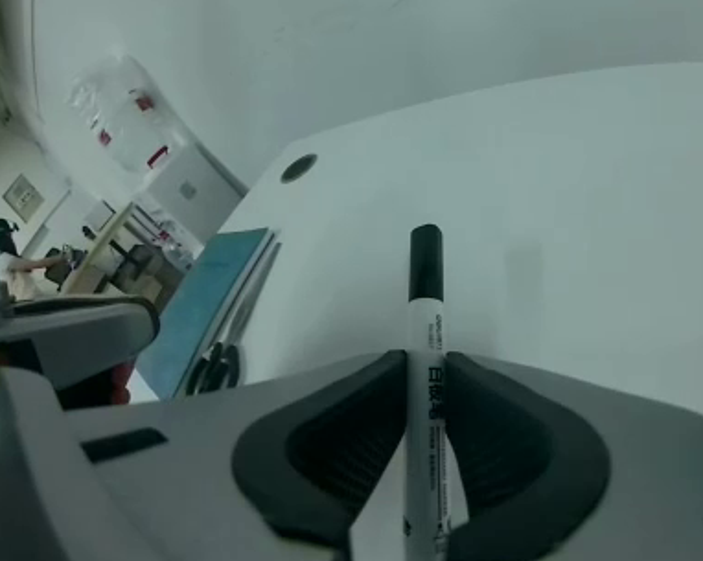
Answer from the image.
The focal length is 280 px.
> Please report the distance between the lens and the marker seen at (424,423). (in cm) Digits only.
11.5
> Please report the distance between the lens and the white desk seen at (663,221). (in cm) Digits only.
10.1
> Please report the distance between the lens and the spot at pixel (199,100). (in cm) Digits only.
84.8
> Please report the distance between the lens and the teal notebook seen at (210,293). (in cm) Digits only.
31.8
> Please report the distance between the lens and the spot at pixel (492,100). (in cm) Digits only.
25.9
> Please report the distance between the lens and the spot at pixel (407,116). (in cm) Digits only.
34.0
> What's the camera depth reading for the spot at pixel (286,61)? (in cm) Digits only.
58.0
